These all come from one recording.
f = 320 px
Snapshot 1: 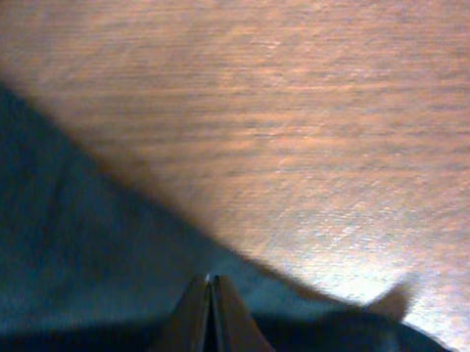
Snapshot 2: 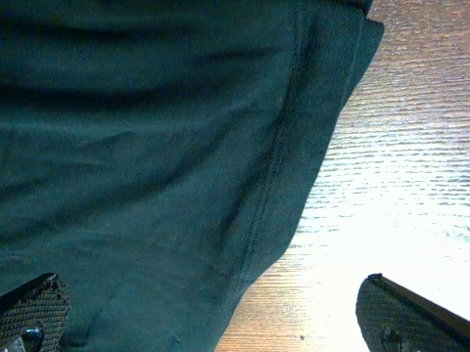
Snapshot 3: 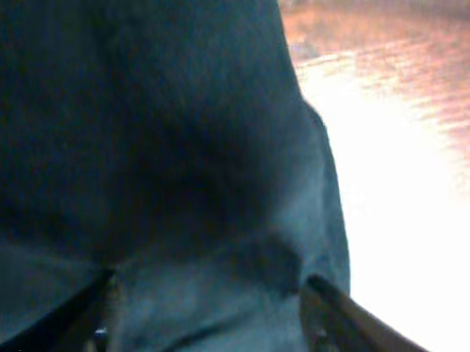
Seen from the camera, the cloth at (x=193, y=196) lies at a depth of 8.9cm.
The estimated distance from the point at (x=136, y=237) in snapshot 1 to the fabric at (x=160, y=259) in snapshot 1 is 1.2cm.
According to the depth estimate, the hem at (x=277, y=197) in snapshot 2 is 16.9cm from the camera.
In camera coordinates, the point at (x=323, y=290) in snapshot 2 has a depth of 19.7cm.
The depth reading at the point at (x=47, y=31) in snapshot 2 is 13.6cm.
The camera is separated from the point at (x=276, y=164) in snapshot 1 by 11.7cm.
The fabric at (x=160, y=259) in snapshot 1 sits 11.4cm from the camera.
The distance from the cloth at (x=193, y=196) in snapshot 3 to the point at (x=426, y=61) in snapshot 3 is 7.2cm.
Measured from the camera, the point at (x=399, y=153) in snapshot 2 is 15.9cm away.
